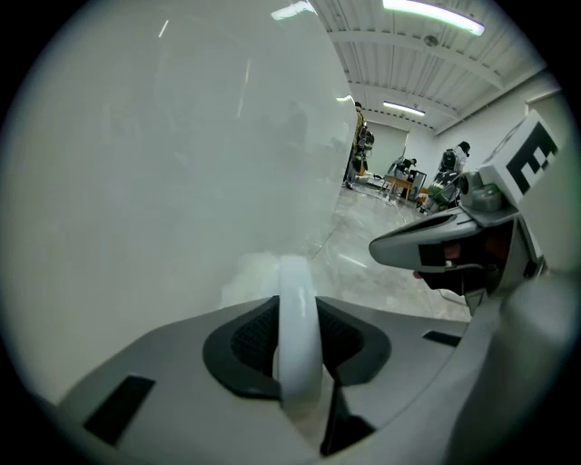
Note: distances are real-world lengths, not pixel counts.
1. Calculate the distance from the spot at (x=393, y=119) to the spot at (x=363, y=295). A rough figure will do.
Approx. 607 cm.
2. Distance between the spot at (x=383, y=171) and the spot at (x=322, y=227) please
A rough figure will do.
Approx. 541 cm.
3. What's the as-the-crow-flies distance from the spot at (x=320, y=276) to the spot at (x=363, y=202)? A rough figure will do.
Approx. 124 cm.
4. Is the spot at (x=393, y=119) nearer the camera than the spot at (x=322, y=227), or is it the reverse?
The spot at (x=322, y=227).
